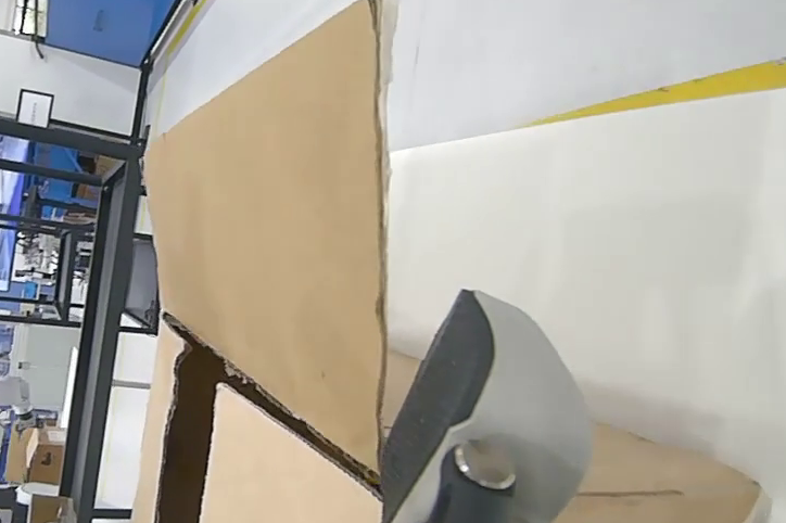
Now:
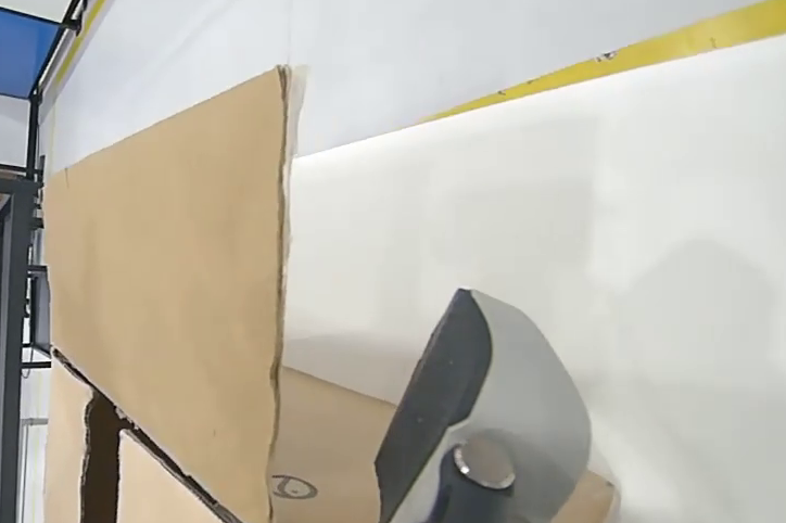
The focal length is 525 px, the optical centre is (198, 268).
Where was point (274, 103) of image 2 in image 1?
moved
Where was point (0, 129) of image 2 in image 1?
[110, 96]
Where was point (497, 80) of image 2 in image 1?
[657, 79]
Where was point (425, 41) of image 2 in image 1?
[574, 30]
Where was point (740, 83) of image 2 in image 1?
out of view
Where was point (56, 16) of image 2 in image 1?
out of view
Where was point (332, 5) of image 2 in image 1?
out of view
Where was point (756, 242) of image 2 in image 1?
out of view
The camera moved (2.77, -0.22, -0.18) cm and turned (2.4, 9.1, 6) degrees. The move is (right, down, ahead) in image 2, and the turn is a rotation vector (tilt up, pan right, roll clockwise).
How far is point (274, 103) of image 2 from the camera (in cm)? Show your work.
Same point in image 1: it moved, so can't triangulate
Depth ≈ 11.1 cm
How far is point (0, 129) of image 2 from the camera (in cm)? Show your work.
Same point in image 1: (110, 96)
Lens distortion: small
With the camera's turn undone = (110, 96) rotated by (-2.4, -9.1, -6) degrees = (6, 128)
Parallax in x = 6 − 0 = 6 px, too small to triangulate
Depth ≈ 335.3 cm
